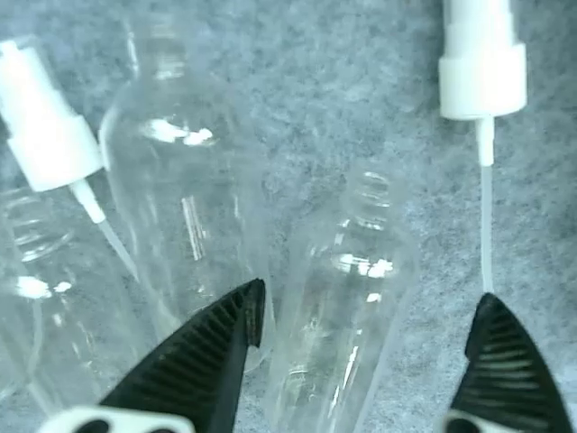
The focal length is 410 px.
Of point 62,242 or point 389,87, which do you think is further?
point 62,242

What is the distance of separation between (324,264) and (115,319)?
0.091 m

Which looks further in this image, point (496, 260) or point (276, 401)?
point (276, 401)

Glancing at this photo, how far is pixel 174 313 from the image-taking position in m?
0.169

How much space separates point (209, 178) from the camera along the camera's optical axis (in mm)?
141

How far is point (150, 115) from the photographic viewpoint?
0.434 ft

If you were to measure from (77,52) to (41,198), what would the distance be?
0.166ft

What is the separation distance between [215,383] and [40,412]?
6.60 inches

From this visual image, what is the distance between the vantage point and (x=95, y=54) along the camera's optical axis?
0.410 feet

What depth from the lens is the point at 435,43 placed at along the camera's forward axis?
0.121 m

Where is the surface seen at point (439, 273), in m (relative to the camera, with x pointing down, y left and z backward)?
(0.022, -0.054, -0.157)

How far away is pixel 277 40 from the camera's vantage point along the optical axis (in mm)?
122

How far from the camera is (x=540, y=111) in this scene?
0.129 metres

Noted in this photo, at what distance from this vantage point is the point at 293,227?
149 millimetres

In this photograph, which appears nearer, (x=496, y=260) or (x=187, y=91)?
(x=187, y=91)

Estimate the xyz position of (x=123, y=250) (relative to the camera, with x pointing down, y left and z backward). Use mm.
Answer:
(13, 67, -155)

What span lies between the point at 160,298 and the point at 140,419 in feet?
0.325

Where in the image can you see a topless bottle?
(347, 316)
